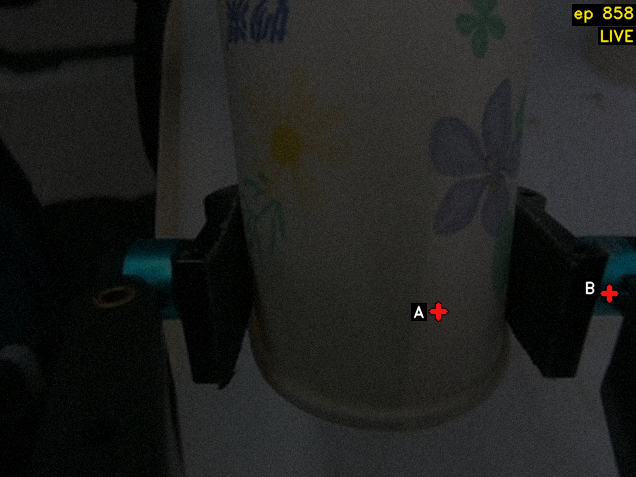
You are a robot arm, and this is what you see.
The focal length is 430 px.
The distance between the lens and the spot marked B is 0.075 m.
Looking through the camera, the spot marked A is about 0.078 m away.
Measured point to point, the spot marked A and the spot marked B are 0.031 m apart.
